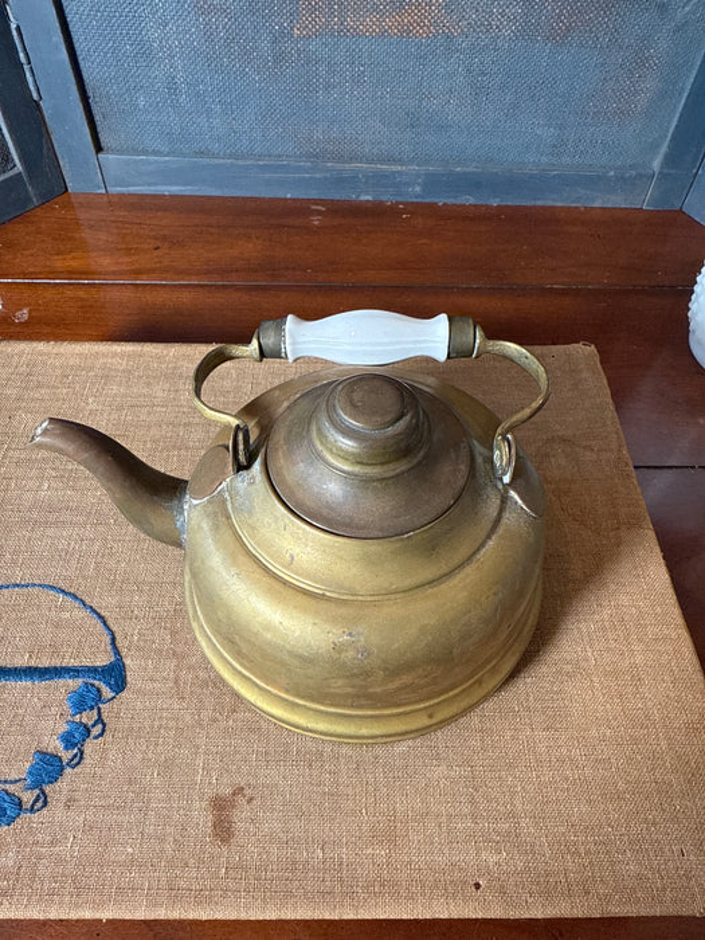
- How far away does the kettle lid sit from the point where this was shot?
(1) 1.641 m (2) 0.430 m (3) 0.840 m (4) 3.205 m
- (2)
- how far is the brass handle bracket at column 520, row 416 from the white porcelain handle grip at column 367, row 337 in real life
(1) 0.040 m (2) 0.078 m
- (2)
- please estimate depth for the white porcelain handle grip
(1) 0.454 m (2) 0.284 m
- (1)
- From where this photo was taken, how far away is the curved brass handle at column 453, row 348?
(1) 0.896 m (2) 0.466 m
- (2)
- how far away is the kettle spout at column 121, row 477 from the brass kettle at column 351, row 528
(1) 0.069 m (2) 0.038 m (3) 0.128 m (4) 0.235 m
- (3)
- Roughly how far is the curved brass handle at column 453, row 348 from the kettle lid at column 368, row 457 in the actual scene?
(1) 0.040 m (2) 0.012 m (3) 0.072 m (4) 0.022 m
- (3)
